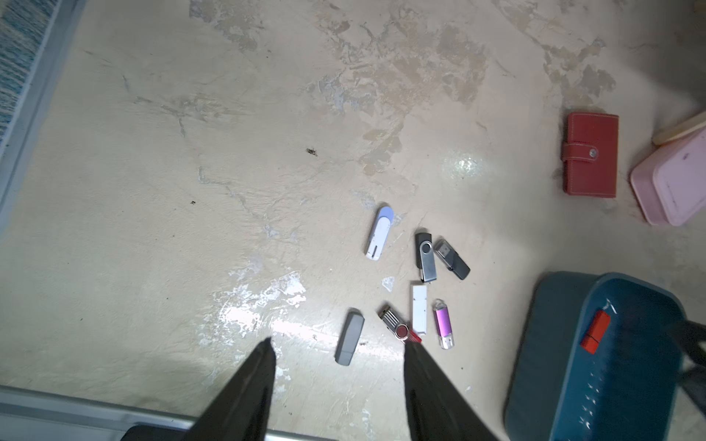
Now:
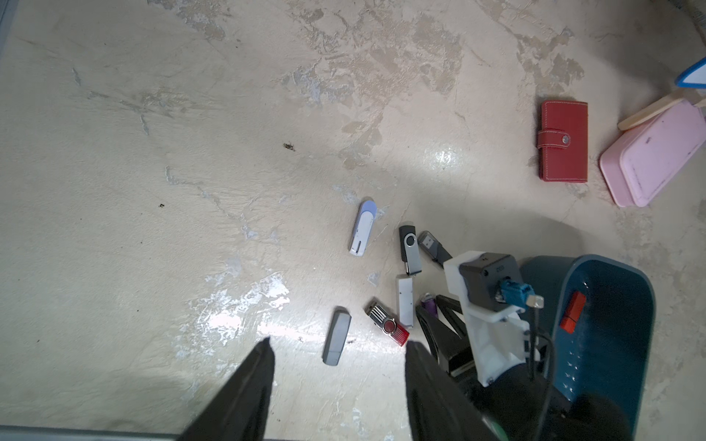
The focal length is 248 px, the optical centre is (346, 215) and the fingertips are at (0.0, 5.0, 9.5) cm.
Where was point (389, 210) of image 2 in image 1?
[406, 217]
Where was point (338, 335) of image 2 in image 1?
[351, 336]
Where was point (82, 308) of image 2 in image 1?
[119, 292]
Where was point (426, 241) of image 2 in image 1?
[442, 250]
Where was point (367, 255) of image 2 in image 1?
[383, 259]
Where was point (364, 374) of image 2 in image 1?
[374, 376]
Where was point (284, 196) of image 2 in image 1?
[305, 198]
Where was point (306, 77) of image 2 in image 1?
[330, 86]
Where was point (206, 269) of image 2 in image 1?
[230, 264]
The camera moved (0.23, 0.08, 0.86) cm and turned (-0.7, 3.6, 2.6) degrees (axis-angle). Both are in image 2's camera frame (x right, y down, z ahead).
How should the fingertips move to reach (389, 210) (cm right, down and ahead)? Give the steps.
Same point in image 1: (406, 217)
Lens distortion: small
Corrected for the turn = (406, 217) rotated by (0.7, -3.6, -2.6) degrees = (390, 212)
Parallax in y = 212 − 210 = 2 px, too small to triangulate
Estimated depth ≈ 29.3 cm
Right of the camera ≈ 5.2 cm
Down from the camera ≈ -0.5 cm
From the fingertips = (right, down, depth) − fingertips = (5.2, -0.5, 29.3) − (0.0, 5.0, 9.5) = (5.2, -5.5, 19.8) cm
Between the fingers? no
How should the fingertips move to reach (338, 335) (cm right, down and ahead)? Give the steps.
Same point in image 1: (351, 336)
Lens distortion: small
Corrected for the turn = (351, 336) rotated by (0.7, -3.6, -2.6) degrees = (341, 332)
Parallax in x = 341 − 338 = 3 px, too small to triangulate
Estimated depth ≈ 26.9 cm
Right of the camera ≈ -0.8 cm
Down from the camera ≈ 12.3 cm
From the fingertips = (right, down, depth) − fingertips = (-0.8, 12.3, 26.9) − (0.0, 5.0, 9.5) = (-0.8, 7.3, 17.4) cm
Between the fingers? no
